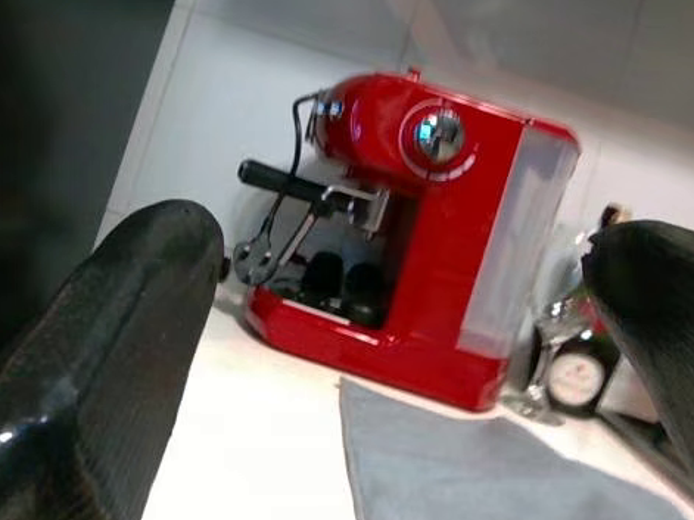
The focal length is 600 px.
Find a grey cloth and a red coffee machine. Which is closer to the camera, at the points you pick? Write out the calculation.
Grey cloth: at (484, 483), depth ≈ 34.6 cm
Red coffee machine: at (410, 204), depth ≈ 58.0 cm
Depths: 34.6 < 58.0
Closer to the camera: grey cloth
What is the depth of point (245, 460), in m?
0.300
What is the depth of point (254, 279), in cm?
58.1
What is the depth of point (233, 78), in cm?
78.0
